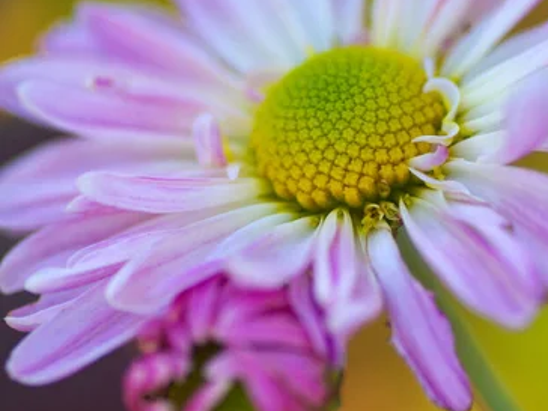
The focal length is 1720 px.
the yellow green flower center at column 345, row 127 width (real): 1.4 centimeters.
